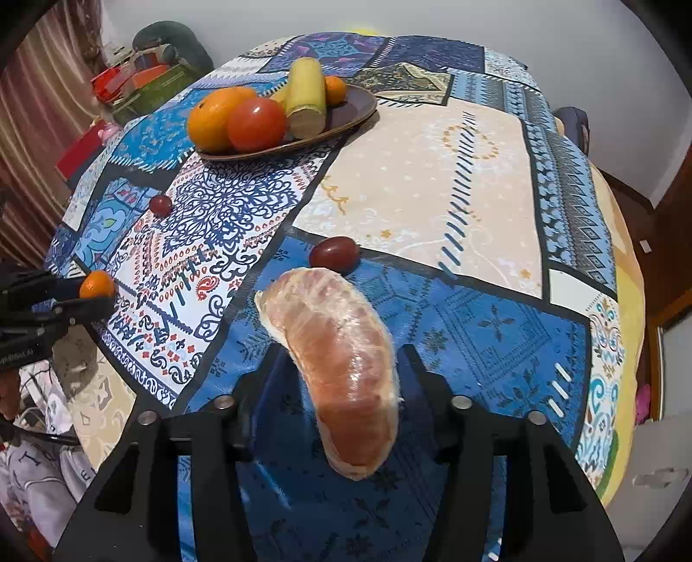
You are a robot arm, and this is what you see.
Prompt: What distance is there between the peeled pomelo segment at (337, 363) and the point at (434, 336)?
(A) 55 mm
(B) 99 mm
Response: (A)

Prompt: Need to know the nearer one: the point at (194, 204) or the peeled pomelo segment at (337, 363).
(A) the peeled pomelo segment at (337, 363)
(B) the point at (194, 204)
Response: (A)

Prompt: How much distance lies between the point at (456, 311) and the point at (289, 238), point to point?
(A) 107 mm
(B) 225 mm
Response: (A)

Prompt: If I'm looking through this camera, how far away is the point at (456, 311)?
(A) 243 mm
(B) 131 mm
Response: (B)

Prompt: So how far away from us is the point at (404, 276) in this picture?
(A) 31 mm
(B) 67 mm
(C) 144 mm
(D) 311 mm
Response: (C)

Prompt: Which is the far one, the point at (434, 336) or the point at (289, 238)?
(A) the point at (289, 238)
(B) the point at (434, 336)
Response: (A)

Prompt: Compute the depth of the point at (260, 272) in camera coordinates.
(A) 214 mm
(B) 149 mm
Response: (B)

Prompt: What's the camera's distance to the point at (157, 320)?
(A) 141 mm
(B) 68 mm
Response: (A)

